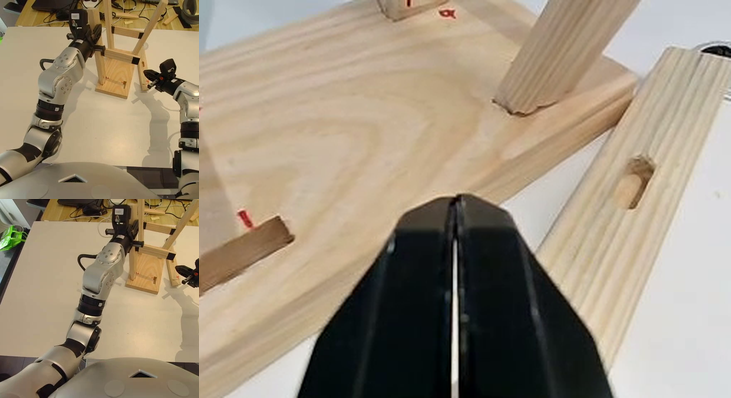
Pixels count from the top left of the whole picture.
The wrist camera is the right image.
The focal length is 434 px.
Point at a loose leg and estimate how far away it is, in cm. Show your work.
Position in the image: (628, 213)
Endpoints: (583, 179), (674, 217)
Span in the image = sqrt((674 - 583)**2 + (217 - 179)**2) = 99 px
Actual span ~ 3.7 cm
Distance = focal length * actual span / span in the image = 434 * 3.7 / 99 = 16.2 cm
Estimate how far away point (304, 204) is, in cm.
15.4
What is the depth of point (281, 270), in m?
0.139
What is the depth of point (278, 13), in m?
0.268
